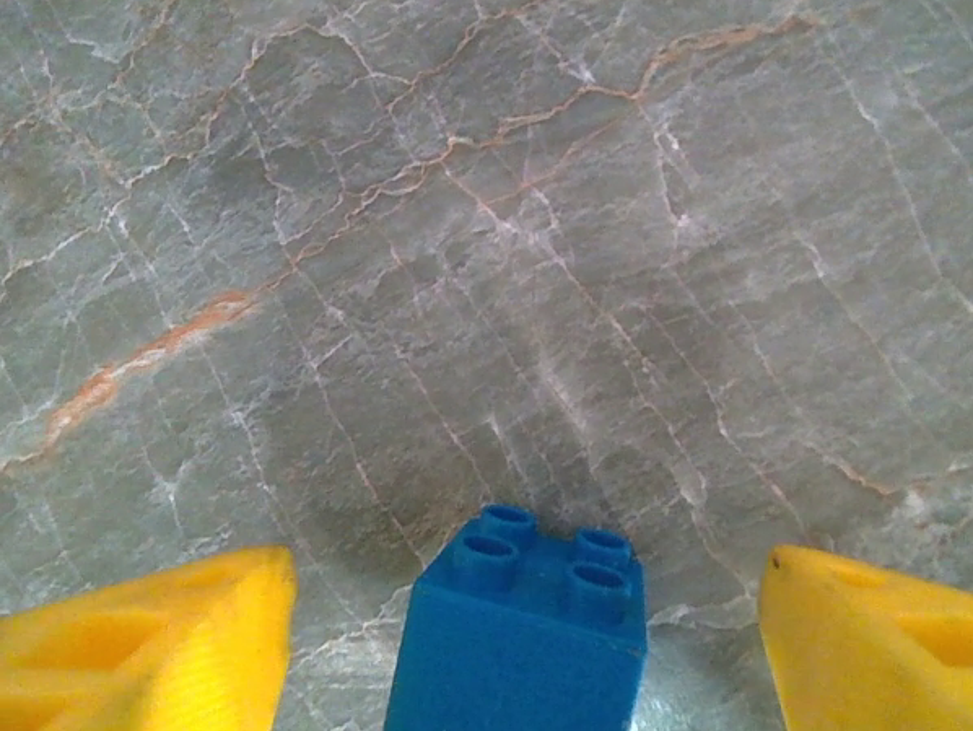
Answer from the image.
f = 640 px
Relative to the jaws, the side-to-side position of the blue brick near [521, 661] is 0.001 m left.
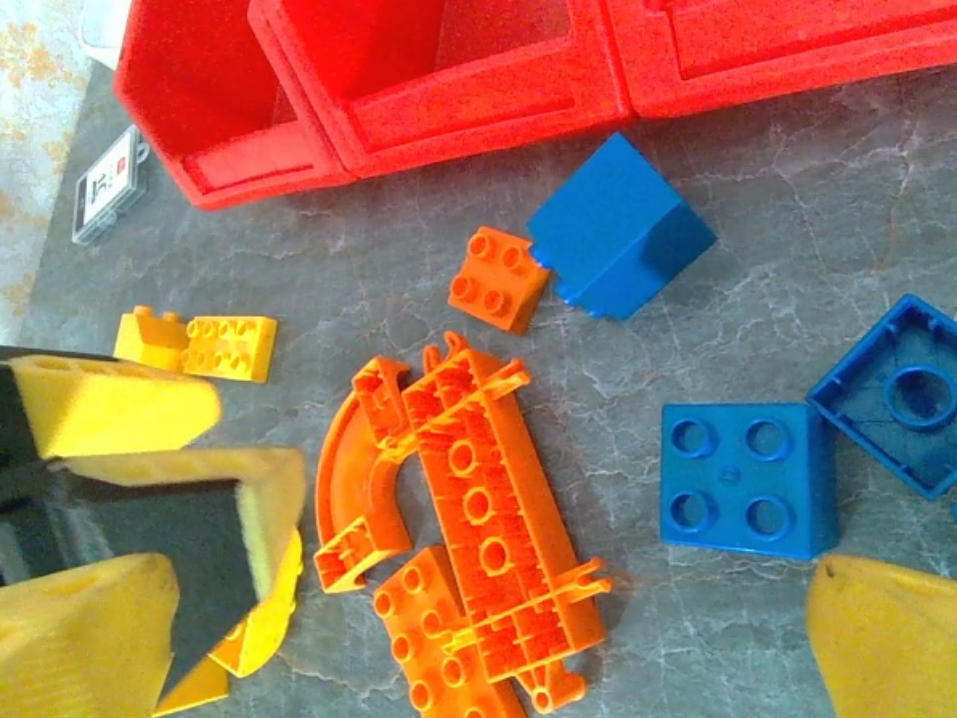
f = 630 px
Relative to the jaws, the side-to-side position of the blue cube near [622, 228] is 0.035 m right.
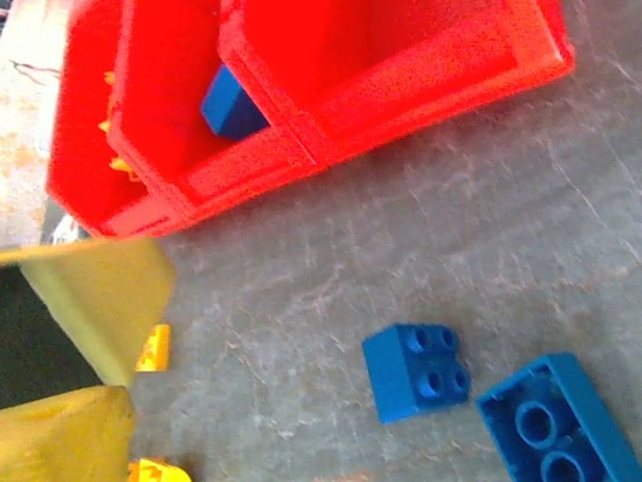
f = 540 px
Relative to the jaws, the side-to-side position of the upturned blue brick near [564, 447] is 0.049 m right.
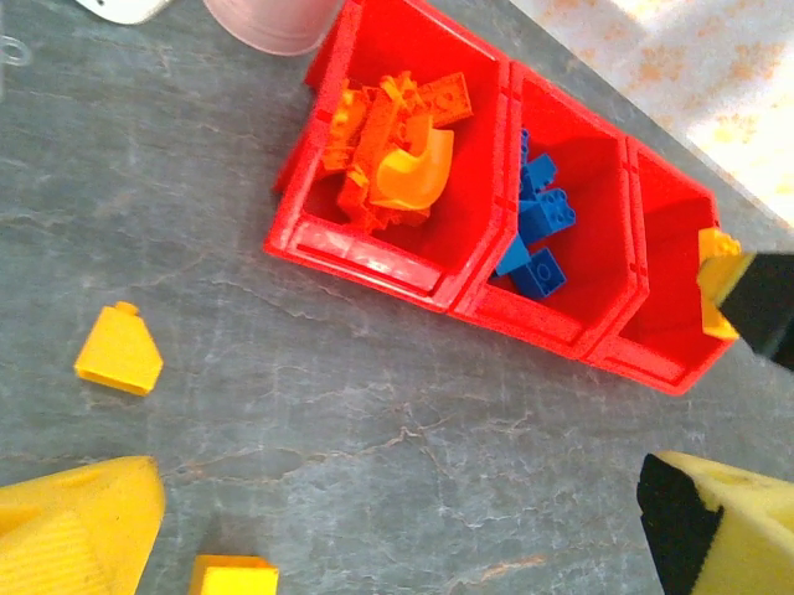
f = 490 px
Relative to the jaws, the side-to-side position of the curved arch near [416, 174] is 0.011 m right.
